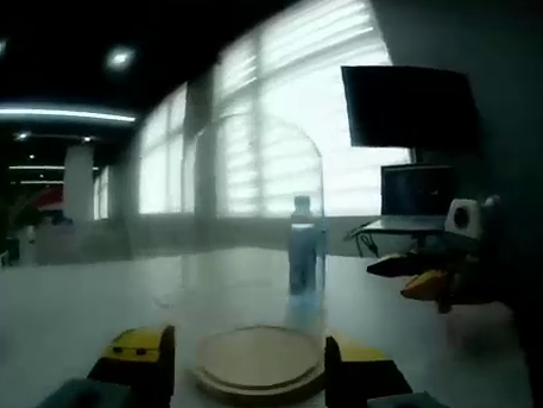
I'd like the distance from the camera to the monitor at (408, 108). (Unit: cm)
89
Estimate depth: the white table at (50, 317). (Unit: cm)
30
So how far away from us is point (422, 387) in this picture, in cm?
17
distance camera point (336, 258)
(Unit: cm)
99
From this vantage point, how far off is point (267, 44), in cm?
200
How do point (334, 143) and point (234, 76) compare, which is closer to the camera?
point (334, 143)
